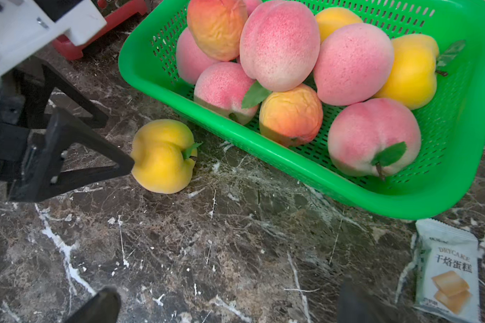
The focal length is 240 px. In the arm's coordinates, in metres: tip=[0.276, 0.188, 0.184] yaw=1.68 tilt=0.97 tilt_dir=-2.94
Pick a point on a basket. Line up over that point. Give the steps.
Basket: pixel (405, 5)
Where the gripper would land: (253, 301)
Gap right in the image ≈ 0.197 m
Gap up in the image ≈ 0.289 m
Image right, in the arm's axes = (cos(yaw), sin(yaw)) = (cos(1.68), sin(1.68)) = (-0.109, 0.994)
Image up, in the arm's axes = (-sin(yaw), cos(yaw)) = (-0.994, -0.109)
Move = gap right * image right + gap up * image up = 0.197 * (-0.109, 0.994) + 0.289 * (-0.994, -0.109) = (-0.309, 0.164) m
Goal = tip + move = (0.276, 0.188) + (-0.309, 0.164) = (-0.033, 0.352) m
Length of the move = sqrt((-0.309)^2 + 0.164^2) = 0.350 m
Lined up before moving (within 0.02 m)? 0.350 >= 0.02, so no
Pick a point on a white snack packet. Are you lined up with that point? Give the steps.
White snack packet: pixel (448, 292)
Where the gripper would land: (253, 301)
Gap right in the image ≈ 0.178 m
Gap up in the image ≈ 0.008 m
Image right, in the arm's axes = (cos(yaw), sin(yaw)) = (cos(1.68), sin(1.68)) = (-0.109, 0.994)
Image up, in the arm's axes = (-sin(yaw), cos(yaw)) = (-0.994, -0.109)
Move = gap right * image right + gap up * image up = 0.178 * (-0.109, 0.994) + 0.008 * (-0.994, -0.109) = (-0.027, 0.176) m
Goal = tip + move = (0.276, 0.188) + (-0.027, 0.176) = (0.249, 0.364) m
Length of the move = sqrt((-0.027)^2 + 0.176^2) = 0.178 m
Lined up (within 0.02 m)? 0.178 >= 0.02, so no
